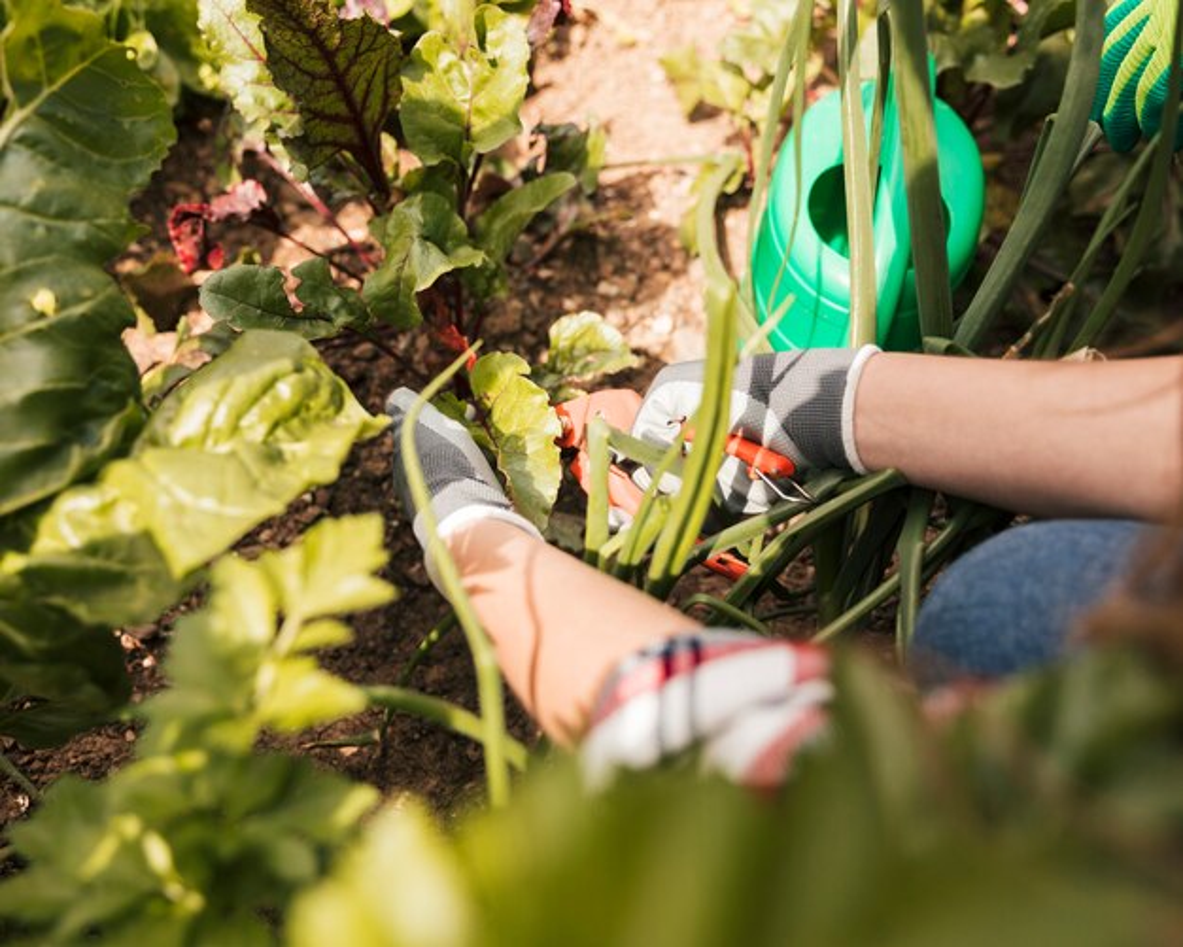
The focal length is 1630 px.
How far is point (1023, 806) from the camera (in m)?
0.589
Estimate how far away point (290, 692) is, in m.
0.694
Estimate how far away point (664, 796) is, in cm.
56.7
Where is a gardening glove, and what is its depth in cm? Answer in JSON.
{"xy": [766, 416], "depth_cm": 101.2}
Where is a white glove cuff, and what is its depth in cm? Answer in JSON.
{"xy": [849, 407], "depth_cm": 95.9}
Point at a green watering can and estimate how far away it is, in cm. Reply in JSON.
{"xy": [828, 229], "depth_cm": 123.3}
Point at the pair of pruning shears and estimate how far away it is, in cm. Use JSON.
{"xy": [624, 484], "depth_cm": 107.5}
